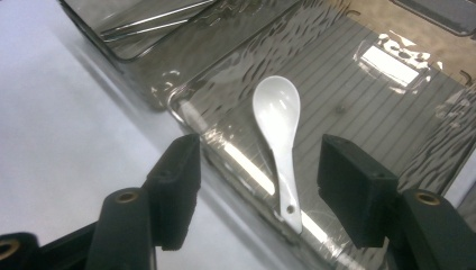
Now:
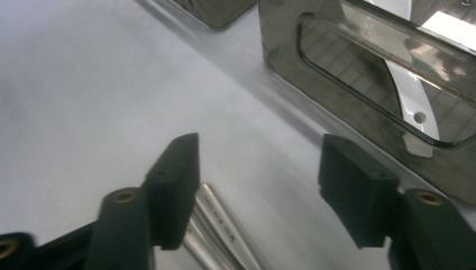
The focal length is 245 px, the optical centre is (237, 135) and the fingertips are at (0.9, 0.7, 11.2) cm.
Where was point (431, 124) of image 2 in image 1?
[297, 214]
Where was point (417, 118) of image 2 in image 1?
[288, 209]
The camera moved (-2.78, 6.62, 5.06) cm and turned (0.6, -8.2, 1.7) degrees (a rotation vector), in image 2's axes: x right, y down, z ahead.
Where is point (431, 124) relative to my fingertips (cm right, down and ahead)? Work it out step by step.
Same point in image 1: (297, 214)
Lens distortion: small
Corrected for the turn = (297, 214) rotated by (-0.6, 8.2, -1.7) degrees = (339, 218)
Disparity in y = 218 - 124 = 94 px
Pixels from centre = 218 - 135 = 83 px
Depth = (focal length · move down - pixels from centre · move ahead) / disparity = (245 · 6.62 - 83 · 5.06) / 94 = (1621.9 - 419.98) / 94 = 1201.92 / 94 = 12.8 cm
Right of the camera ≈ 10.3 cm
Down from the camera ≈ -0.6 cm
Offset = (right, down, depth) - fingertips = (10.3, -0.6, 12.8) - (0.9, 0.7, 11.2) = (9.4, -1.3, 1.6) cm
Would closing now pinch that exact spot? no
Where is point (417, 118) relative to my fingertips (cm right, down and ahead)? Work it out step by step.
Same point in image 1: (288, 209)
Lens distortion: small
Corrected for the turn = (288, 209) rotated by (-0.6, 8.2, -1.7) degrees = (329, 213)
Disparity in y = 213 - 118 = 95 px
Pixels from centre = 213 - 135 = 78 px
Depth = (focal length · move down - pixels from centre · move ahead) / disparity = (245 · 6.62 - 78 · 5.06) / 95 = (1621.9 - 394.68) / 95 = 1227.22 / 95 = 12.9 cm
Right of the camera = (x - centre x) · depth / focal length = (417 - 237) · 12.9 / 245 = 9.5 cm
Down from the camera = (y - centre y) · depth / focal length = (118 - 135) · 12.9 / 245 = -0.9 cm
Offset = (right, down, depth) - fingertips = (9.5, -0.9, 12.9) - (0.9, 0.7, 11.2) = (8.6, -1.6, 1.7) cm
Would closing now pinch that exact spot? no
